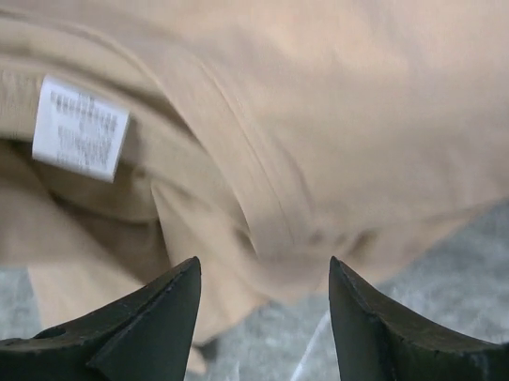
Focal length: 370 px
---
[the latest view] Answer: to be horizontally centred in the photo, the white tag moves right.
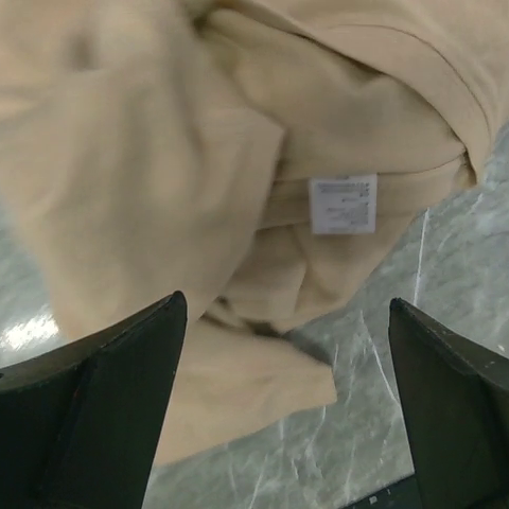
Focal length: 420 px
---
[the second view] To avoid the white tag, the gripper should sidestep left.
